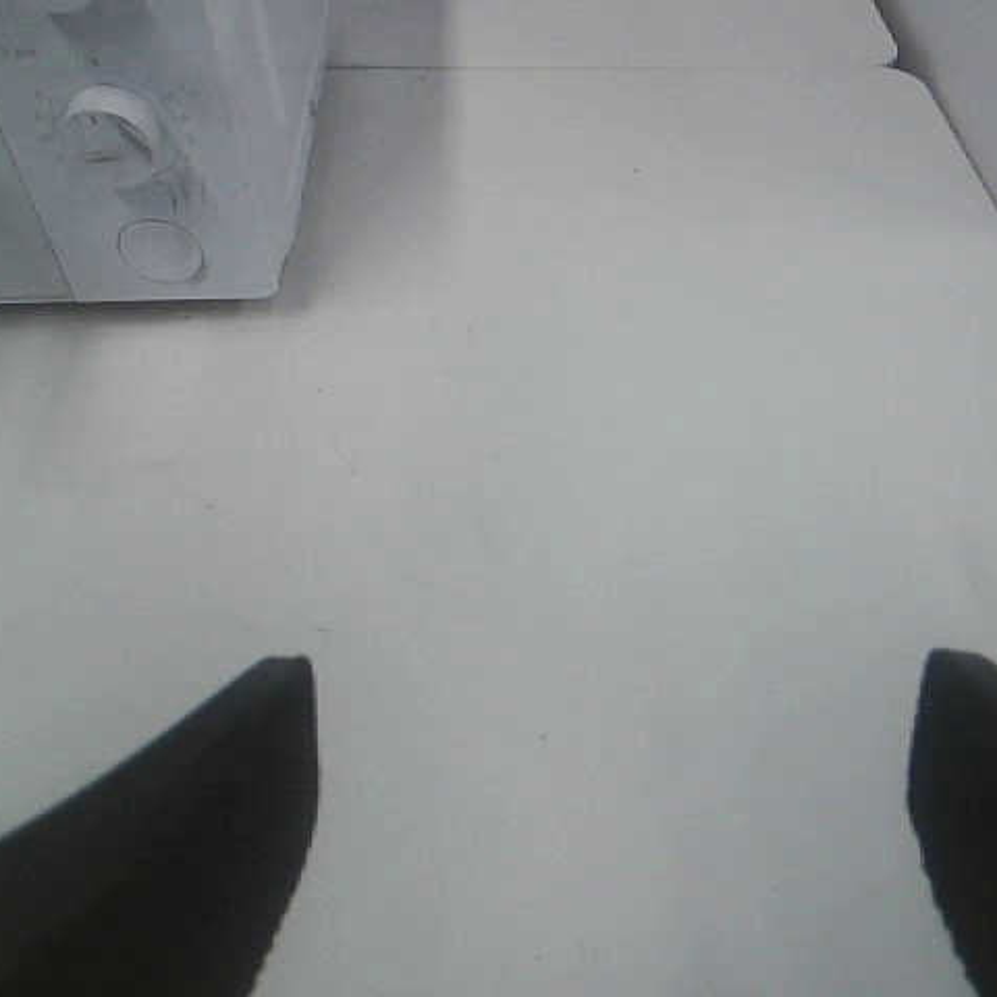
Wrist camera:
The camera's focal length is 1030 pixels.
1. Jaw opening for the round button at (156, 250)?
The span of the round button at (156, 250) from edge to edge is 3.5 centimeters.
